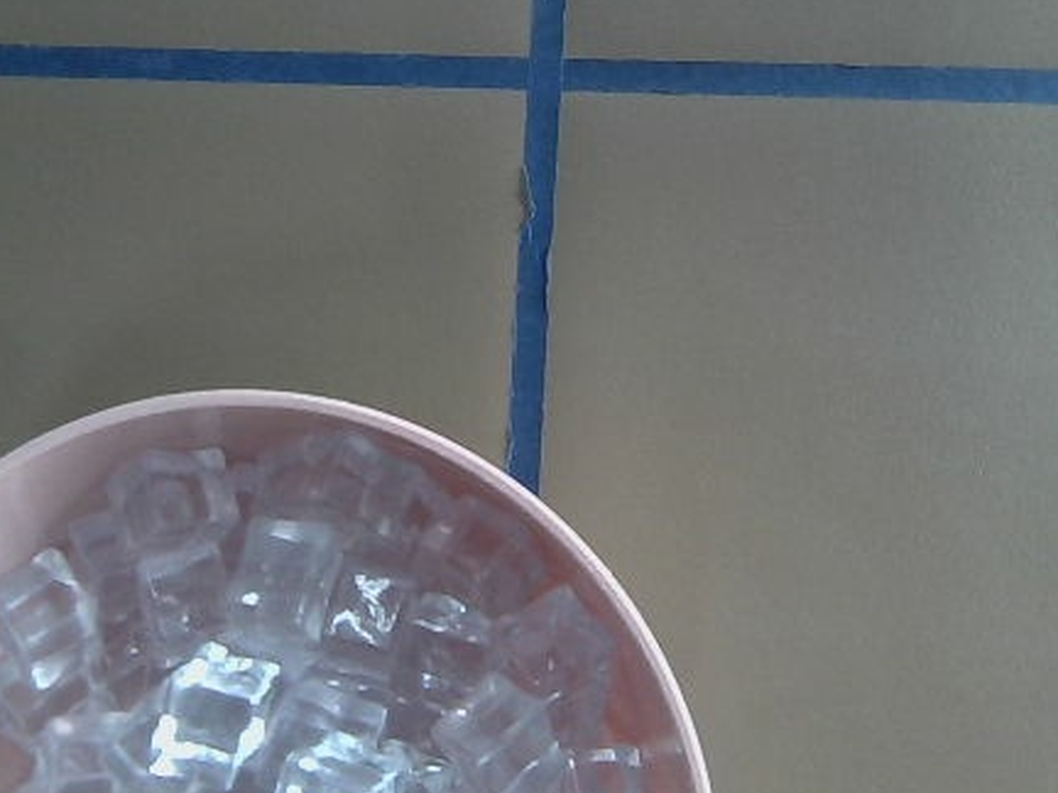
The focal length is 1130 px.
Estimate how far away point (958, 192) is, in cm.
33.0
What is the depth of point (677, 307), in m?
0.335
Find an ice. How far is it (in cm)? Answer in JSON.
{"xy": [495, 737], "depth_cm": 27.0}
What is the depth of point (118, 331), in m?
0.350
